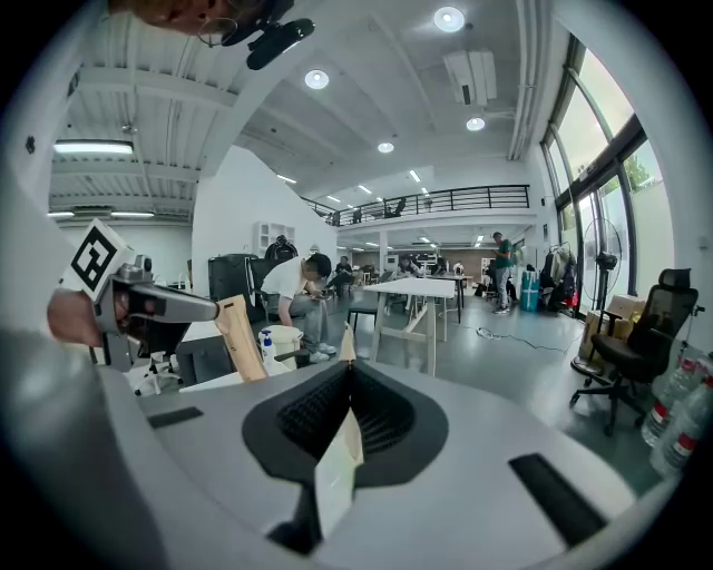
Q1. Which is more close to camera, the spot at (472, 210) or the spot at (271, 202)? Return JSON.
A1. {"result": "spot at (271, 202)"}

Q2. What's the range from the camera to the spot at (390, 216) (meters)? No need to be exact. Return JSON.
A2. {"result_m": 6.2}

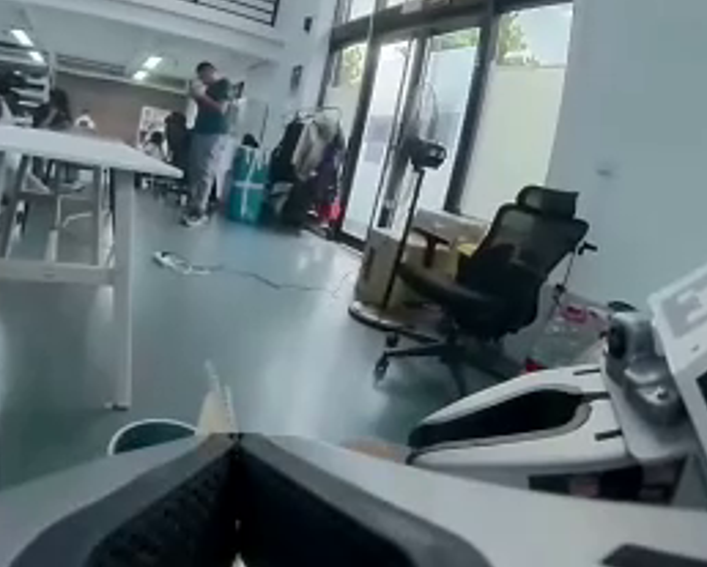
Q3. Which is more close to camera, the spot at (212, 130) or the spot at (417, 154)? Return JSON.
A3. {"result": "spot at (417, 154)"}

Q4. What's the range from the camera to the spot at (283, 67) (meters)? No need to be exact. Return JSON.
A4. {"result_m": 5.1}

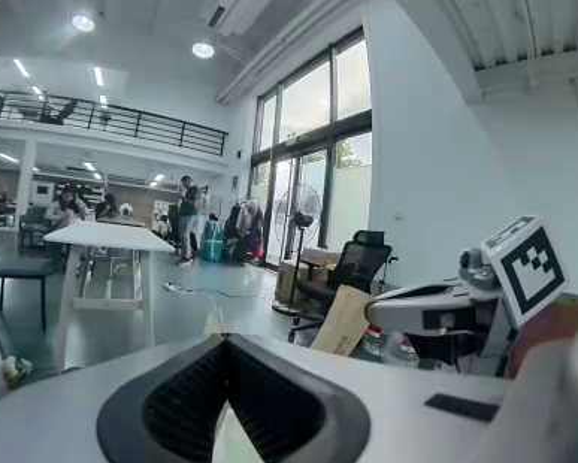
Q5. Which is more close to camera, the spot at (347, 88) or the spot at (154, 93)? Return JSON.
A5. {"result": "spot at (347, 88)"}

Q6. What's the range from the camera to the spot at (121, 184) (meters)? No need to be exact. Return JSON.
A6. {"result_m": 5.4}

